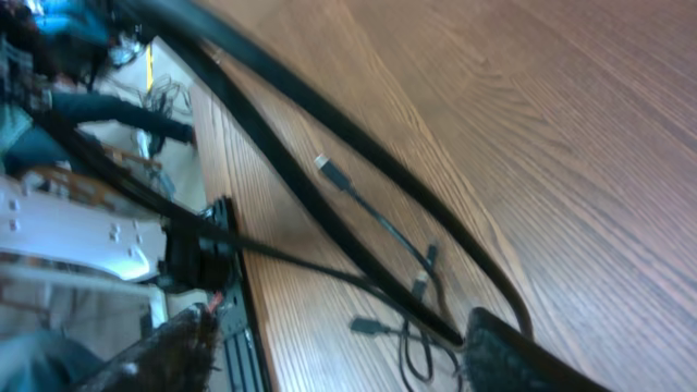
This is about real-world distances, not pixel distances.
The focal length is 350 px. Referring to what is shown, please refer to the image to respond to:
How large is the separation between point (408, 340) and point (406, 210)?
167mm

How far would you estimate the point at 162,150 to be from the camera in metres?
2.535

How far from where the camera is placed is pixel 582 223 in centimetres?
38.4

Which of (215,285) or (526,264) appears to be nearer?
(526,264)

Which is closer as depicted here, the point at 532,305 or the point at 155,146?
the point at 532,305

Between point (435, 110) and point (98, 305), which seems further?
point (98, 305)

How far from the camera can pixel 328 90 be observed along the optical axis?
0.648 metres

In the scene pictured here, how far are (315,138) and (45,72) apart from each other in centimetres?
53.9

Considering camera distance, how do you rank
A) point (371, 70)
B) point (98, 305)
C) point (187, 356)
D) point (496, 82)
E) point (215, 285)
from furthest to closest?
1. point (98, 305)
2. point (371, 70)
3. point (215, 285)
4. point (496, 82)
5. point (187, 356)

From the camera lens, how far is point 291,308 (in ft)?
1.706

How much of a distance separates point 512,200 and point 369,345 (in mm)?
252

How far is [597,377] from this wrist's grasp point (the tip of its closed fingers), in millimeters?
366

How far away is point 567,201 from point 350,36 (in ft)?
1.586

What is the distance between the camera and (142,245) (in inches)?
16.55

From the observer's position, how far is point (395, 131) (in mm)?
545

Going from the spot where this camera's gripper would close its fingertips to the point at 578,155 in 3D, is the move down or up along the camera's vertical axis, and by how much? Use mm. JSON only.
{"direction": "up", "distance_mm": 81}

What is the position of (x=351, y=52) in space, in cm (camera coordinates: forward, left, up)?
(65.7, -1.1, 26.4)

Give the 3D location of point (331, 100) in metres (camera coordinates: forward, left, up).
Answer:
(0.635, 0.025, 0.168)

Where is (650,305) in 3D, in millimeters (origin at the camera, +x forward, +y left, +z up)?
(333, -291, -106)

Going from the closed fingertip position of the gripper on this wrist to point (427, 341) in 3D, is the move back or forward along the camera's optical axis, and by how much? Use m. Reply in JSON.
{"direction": "forward", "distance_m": 0.321}

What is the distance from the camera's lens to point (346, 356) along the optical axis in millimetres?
455

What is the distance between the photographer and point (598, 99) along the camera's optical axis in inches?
16.62

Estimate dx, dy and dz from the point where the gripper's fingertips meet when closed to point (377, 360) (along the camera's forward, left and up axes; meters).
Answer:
(0.339, -0.040, -0.171)

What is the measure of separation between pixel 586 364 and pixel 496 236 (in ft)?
0.494

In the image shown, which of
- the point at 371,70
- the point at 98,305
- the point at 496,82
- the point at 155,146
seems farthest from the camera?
the point at 155,146

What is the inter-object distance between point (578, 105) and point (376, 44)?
0.348 m

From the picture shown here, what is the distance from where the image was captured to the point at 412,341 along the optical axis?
0.423 metres
